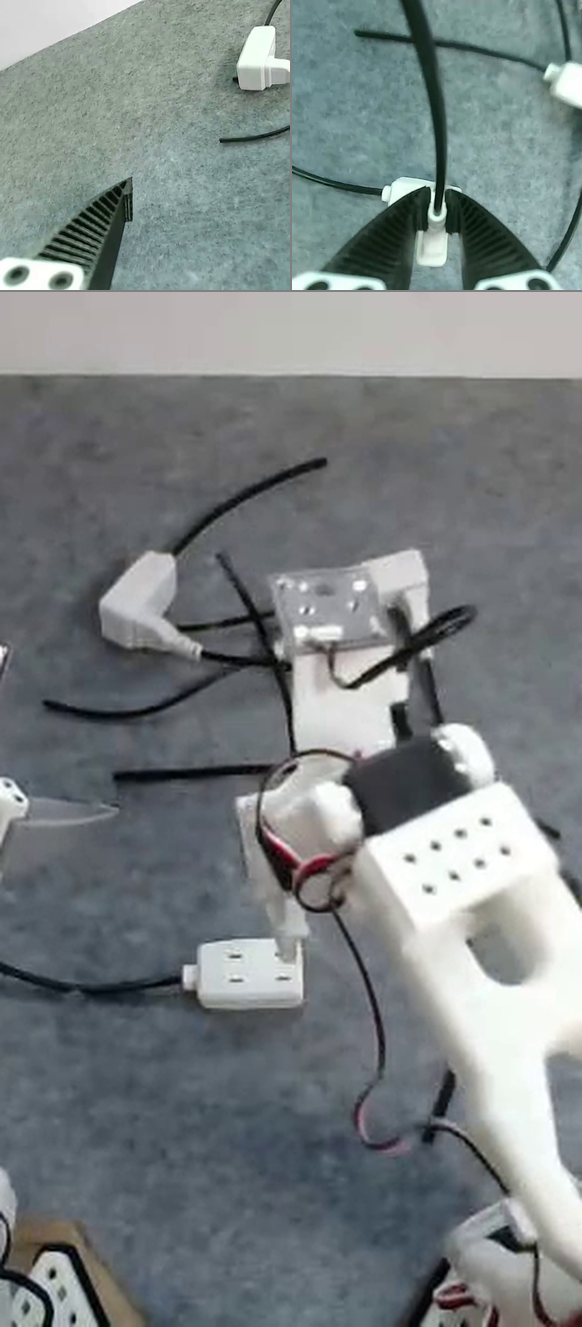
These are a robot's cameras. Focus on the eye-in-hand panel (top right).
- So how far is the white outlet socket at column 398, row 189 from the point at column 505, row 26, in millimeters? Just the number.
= 131
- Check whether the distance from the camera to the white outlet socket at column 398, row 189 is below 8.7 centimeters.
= No.
